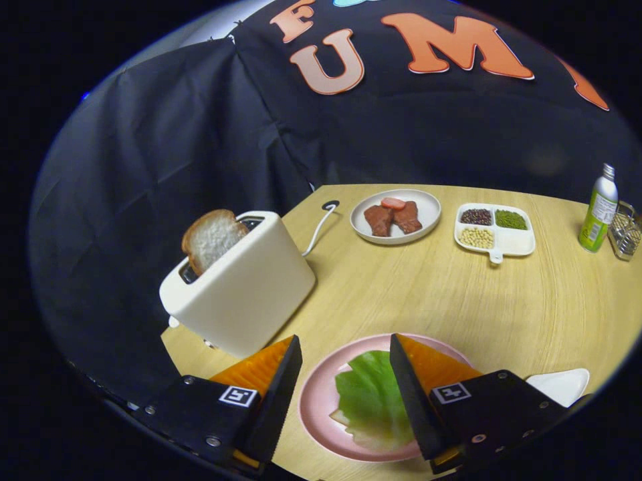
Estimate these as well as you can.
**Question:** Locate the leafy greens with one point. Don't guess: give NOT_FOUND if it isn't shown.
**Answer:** (x=372, y=401)

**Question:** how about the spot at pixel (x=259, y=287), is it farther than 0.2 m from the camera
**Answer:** yes

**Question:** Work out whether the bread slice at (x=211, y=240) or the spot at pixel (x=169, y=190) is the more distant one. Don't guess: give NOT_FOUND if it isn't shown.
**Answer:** the spot at pixel (x=169, y=190)

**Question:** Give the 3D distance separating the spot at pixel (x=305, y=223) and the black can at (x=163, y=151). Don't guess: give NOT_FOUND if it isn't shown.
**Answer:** NOT_FOUND

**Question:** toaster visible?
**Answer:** yes

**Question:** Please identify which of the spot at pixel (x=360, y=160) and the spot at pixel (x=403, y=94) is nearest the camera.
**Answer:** the spot at pixel (x=403, y=94)

